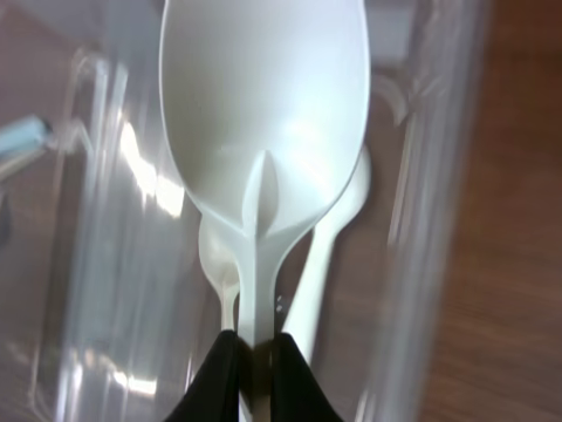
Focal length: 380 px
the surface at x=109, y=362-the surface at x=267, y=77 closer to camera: The surface at x=267, y=77.
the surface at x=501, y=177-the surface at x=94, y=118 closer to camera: The surface at x=501, y=177.
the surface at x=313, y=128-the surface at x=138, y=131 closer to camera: The surface at x=313, y=128.
